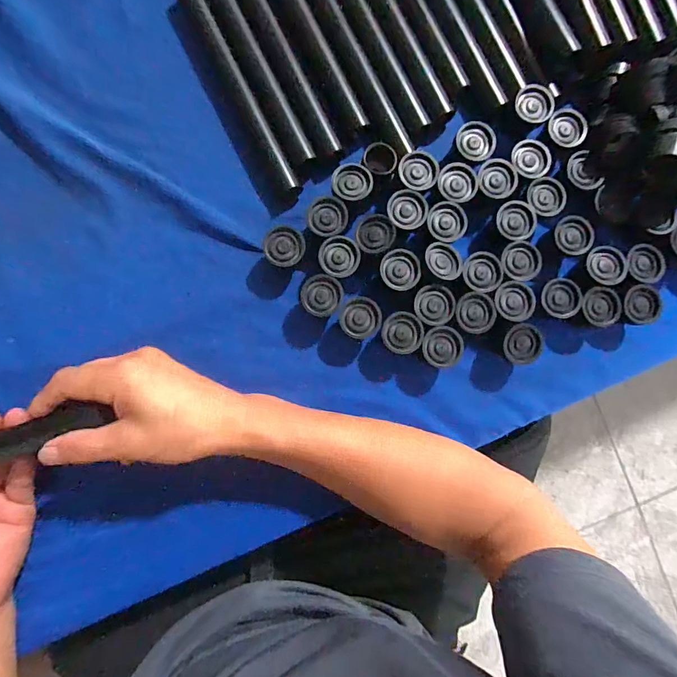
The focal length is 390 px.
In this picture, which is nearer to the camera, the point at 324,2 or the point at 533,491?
the point at 533,491

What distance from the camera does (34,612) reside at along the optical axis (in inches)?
12.59

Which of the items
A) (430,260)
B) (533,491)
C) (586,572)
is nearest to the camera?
(586,572)

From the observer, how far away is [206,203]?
354mm

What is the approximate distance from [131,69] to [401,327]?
0.337m

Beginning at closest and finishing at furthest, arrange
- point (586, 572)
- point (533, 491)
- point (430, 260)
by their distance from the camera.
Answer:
point (586, 572)
point (533, 491)
point (430, 260)

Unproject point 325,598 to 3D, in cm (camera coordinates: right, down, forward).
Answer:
(-1.4, 26.3, 40.0)

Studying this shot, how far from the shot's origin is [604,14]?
35.1 centimetres

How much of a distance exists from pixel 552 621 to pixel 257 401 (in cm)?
22.6

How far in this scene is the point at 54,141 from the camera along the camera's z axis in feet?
1.110

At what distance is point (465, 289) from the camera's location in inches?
13.32

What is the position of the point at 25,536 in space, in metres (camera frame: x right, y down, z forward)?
(-0.249, 0.157, 0.311)

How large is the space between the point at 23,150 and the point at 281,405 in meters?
0.321

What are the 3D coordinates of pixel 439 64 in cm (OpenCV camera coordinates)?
(9.3, -25.3, 36.3)

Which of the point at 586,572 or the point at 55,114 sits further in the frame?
the point at 55,114

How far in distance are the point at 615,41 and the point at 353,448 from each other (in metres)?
0.423

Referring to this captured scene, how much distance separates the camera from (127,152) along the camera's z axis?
0.346 m

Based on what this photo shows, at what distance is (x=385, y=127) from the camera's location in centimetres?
35.5

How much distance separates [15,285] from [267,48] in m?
0.305

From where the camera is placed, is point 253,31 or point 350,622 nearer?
point 350,622

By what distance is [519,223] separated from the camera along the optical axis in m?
0.348

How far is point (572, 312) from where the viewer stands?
344mm

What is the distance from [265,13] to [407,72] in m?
0.140
